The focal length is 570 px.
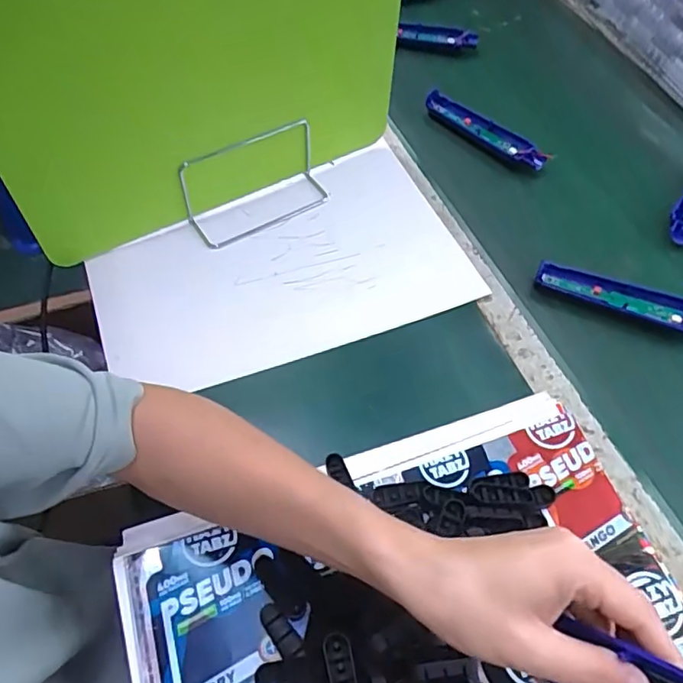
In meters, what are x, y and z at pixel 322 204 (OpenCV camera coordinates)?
(-0.021, -0.153, 0.642)

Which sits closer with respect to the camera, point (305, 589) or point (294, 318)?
point (305, 589)

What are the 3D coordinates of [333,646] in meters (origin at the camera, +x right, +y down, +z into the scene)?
(-0.005, 0.194, 0.365)

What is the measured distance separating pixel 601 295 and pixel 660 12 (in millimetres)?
500

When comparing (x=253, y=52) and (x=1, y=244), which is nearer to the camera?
(x=253, y=52)

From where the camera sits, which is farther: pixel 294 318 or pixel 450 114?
pixel 450 114

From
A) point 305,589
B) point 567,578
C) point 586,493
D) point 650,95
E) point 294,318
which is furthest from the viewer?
point 650,95

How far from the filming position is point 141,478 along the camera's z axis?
0.386 metres

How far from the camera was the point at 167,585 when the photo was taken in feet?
1.329

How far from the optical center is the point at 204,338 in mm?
671

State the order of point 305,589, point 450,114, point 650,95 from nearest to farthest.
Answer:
1. point 305,589
2. point 450,114
3. point 650,95

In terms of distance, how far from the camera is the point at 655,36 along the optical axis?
0.798 m

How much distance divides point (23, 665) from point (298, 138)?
51.9 cm

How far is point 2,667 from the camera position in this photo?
332 millimetres

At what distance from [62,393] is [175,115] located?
0.772 ft

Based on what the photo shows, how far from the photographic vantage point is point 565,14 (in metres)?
0.967

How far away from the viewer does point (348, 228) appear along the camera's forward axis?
642mm

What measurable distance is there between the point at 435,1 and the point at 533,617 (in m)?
0.948

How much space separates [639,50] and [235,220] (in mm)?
659

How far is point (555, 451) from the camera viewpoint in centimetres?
47.0

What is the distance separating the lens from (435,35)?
80.7 centimetres

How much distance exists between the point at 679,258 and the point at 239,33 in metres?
0.523

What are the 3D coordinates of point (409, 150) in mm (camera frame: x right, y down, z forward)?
(87, -244, 733)
